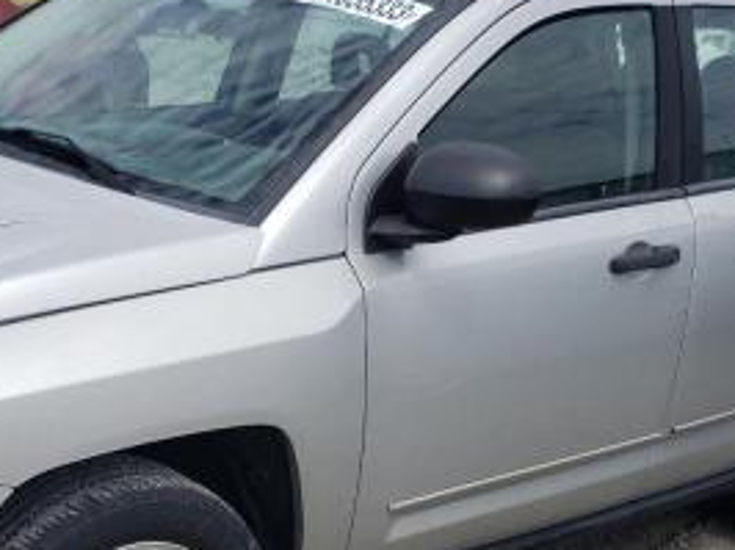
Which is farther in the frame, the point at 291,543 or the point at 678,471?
the point at 678,471

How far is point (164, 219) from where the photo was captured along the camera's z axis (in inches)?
116

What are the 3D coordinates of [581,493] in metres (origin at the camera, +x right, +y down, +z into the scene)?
(0.51, 0.52, 3.76)

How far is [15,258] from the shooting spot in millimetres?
2667

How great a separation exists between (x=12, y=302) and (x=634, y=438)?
1.80 m

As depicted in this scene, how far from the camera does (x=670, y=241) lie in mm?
3754

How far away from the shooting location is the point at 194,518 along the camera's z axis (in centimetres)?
277

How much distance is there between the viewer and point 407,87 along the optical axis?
322 centimetres

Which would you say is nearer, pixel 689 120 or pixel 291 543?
pixel 291 543

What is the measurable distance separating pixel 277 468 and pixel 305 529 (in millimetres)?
141

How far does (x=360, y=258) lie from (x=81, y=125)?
774 millimetres

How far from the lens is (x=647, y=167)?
3.81 meters

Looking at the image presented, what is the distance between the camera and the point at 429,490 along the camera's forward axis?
3.30 m

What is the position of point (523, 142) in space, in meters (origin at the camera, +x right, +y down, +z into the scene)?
(0.34, -0.29, 3.49)

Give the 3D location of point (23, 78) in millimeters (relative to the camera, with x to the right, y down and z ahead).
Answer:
(-824, -471, 3718)

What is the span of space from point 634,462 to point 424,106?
1.16 m

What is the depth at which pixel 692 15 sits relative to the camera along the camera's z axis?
13.1ft

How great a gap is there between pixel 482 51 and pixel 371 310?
67 centimetres

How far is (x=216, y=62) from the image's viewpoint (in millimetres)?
3476

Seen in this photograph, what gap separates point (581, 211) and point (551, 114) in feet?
0.74

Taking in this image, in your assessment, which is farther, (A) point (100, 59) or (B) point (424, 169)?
(A) point (100, 59)
